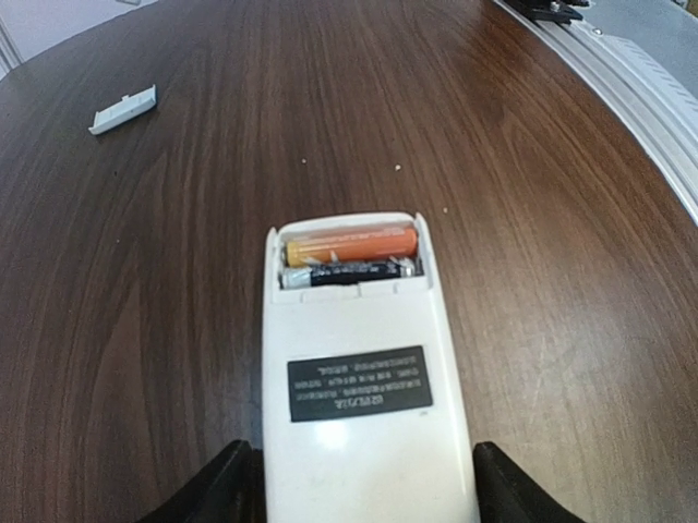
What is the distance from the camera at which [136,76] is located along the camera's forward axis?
0.233 metres

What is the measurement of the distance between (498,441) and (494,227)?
0.081 meters

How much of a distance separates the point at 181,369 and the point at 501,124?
7.25 inches

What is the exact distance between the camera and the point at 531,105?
0.596ft

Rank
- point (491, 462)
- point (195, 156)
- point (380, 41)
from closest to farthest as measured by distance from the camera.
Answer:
point (491, 462) → point (195, 156) → point (380, 41)

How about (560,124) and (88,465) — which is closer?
(88,465)

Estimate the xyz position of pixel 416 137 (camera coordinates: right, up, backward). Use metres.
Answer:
(0.028, 0.065, -0.167)

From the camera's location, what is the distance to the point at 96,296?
0.130 metres

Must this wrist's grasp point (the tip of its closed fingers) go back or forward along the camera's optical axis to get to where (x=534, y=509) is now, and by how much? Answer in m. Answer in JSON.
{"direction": "back", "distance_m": 0.035}

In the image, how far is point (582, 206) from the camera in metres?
0.143

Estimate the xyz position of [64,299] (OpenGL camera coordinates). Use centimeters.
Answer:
(-13.3, -1.2, -13.0)

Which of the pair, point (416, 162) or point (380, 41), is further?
point (380, 41)

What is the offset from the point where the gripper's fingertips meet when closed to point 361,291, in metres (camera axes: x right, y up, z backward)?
(0.000, 0.047, -0.014)

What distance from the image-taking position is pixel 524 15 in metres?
0.263

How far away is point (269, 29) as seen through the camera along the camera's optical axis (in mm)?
250

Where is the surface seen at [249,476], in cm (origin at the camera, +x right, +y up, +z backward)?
(-3.2, -5.9, -9.2)

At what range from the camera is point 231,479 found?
0.079 metres

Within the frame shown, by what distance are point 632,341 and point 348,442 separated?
10.9 cm

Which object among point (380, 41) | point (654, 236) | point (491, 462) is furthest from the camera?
point (380, 41)

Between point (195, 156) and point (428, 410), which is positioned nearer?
point (428, 410)

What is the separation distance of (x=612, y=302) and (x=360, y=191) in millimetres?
112

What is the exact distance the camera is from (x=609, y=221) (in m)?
0.138

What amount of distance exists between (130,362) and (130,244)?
2.21 inches

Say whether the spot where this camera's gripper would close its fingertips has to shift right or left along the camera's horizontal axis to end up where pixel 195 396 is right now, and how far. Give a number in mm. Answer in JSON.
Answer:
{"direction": "left", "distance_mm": 55}

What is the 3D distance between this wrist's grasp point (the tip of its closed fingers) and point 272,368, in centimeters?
3.6

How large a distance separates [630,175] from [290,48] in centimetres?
23.3

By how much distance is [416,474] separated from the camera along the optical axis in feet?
0.262
